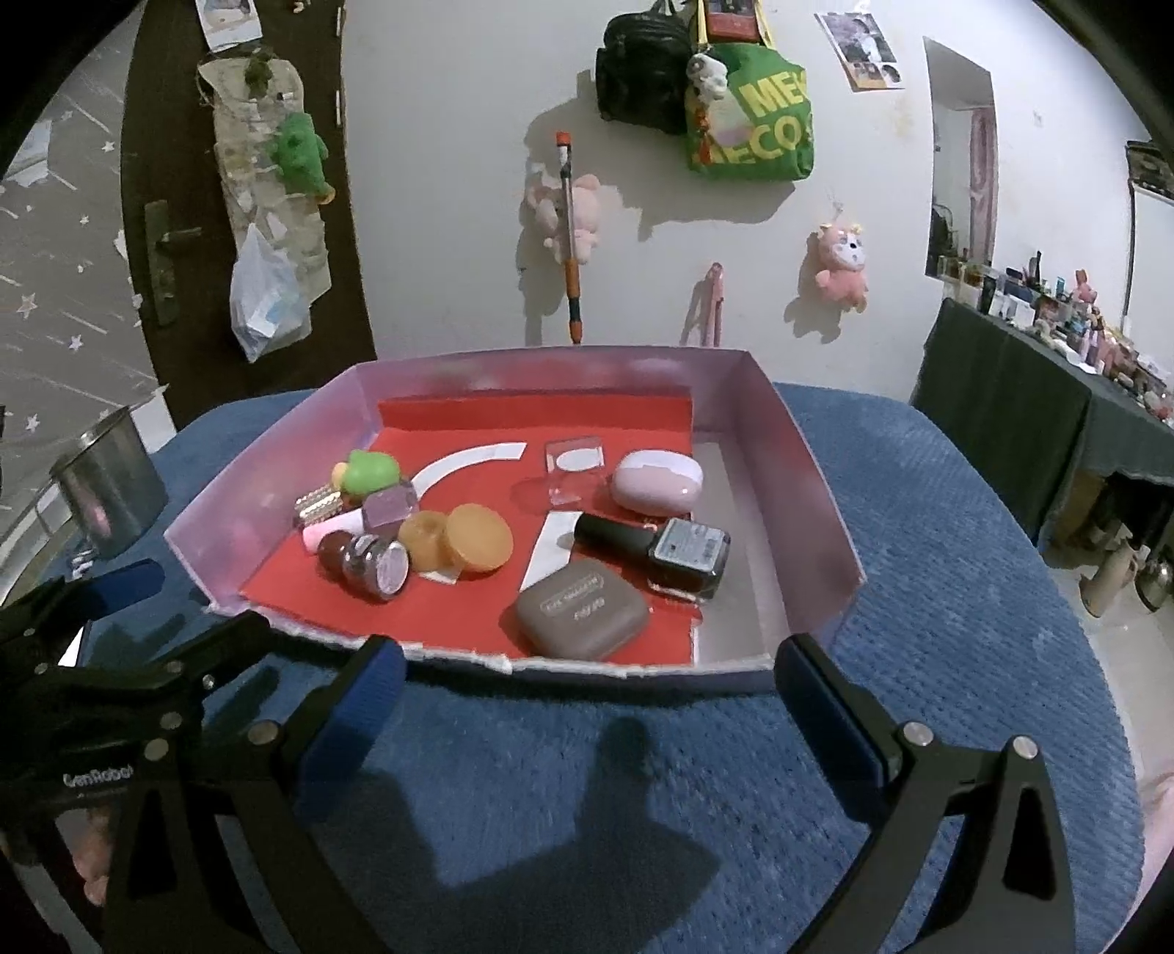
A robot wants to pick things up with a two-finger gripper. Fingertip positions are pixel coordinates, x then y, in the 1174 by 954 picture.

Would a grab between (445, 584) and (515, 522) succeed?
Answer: Yes

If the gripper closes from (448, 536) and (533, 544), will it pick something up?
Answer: No

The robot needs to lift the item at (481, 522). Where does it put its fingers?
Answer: [[443, 588], [514, 517]]

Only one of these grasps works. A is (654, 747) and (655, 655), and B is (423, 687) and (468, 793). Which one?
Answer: A

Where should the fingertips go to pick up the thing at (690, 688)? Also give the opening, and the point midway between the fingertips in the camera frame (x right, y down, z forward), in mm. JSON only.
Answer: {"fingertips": [[588, 753], [596, 655]], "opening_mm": 43, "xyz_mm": [2, 72, 159]}

